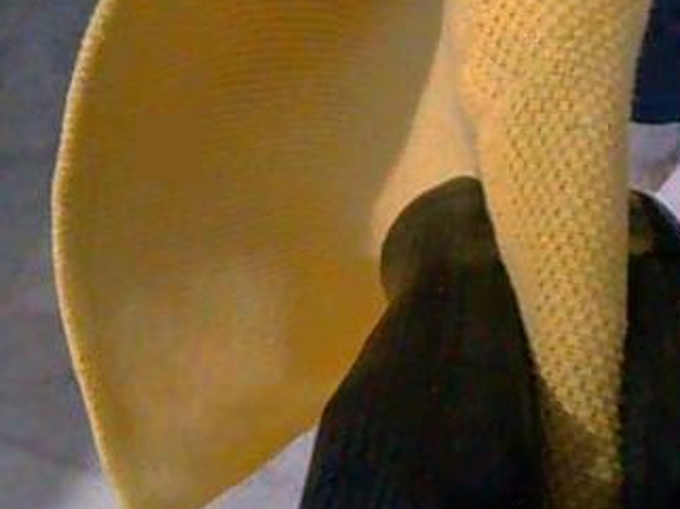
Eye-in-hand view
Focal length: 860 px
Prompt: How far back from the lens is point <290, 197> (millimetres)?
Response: 110 mm

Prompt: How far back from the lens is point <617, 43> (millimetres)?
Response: 62 mm

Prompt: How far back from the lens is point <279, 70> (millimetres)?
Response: 98 mm

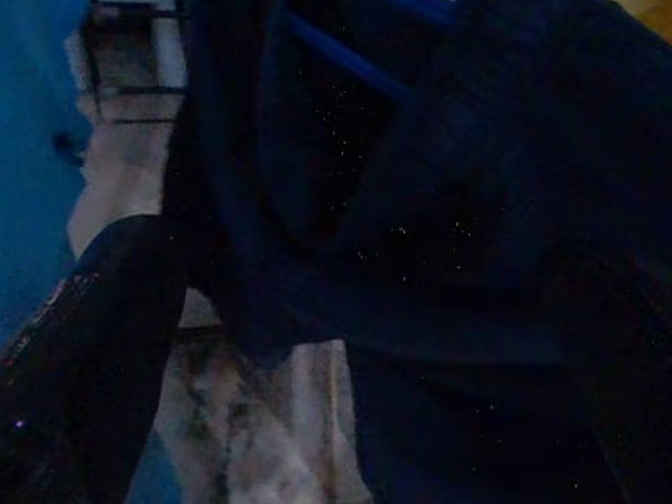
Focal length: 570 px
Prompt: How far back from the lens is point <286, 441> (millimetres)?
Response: 821 mm

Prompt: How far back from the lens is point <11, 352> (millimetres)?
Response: 63 mm

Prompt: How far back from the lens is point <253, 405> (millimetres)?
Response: 842 mm

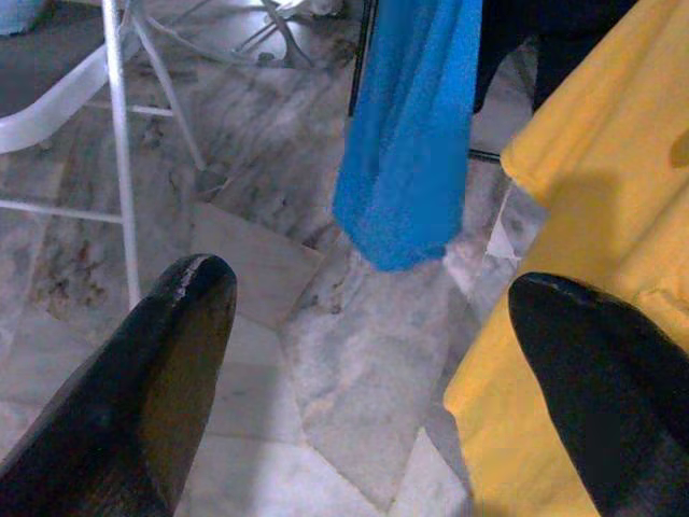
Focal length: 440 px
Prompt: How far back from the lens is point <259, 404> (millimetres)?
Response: 722 mm

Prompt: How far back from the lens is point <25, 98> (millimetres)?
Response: 516 mm

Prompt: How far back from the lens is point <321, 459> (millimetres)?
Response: 683 mm

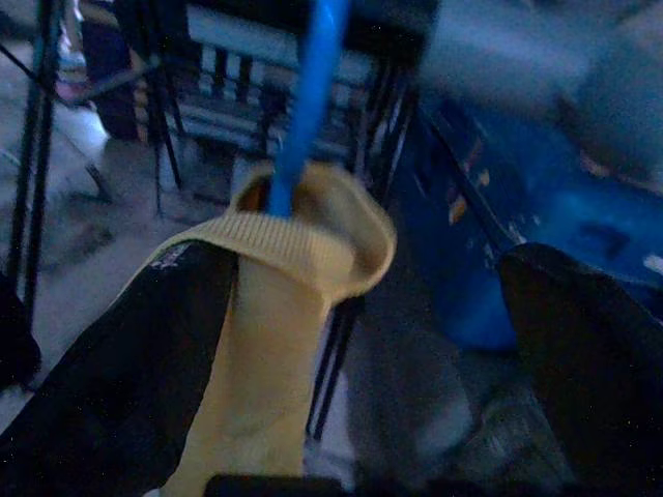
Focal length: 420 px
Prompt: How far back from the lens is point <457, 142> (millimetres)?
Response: 626 mm

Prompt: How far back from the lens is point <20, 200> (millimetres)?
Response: 731 mm

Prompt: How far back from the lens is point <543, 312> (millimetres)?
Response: 85 mm

